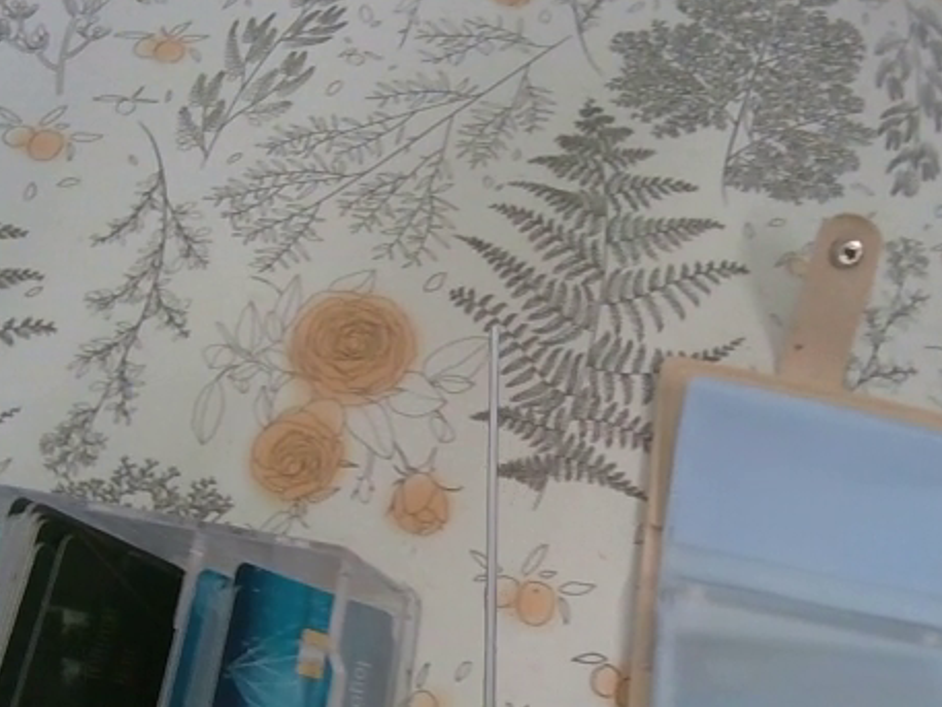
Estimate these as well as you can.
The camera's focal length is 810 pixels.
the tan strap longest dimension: 0.055 m
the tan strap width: 0.021 m
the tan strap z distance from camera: 0.258 m
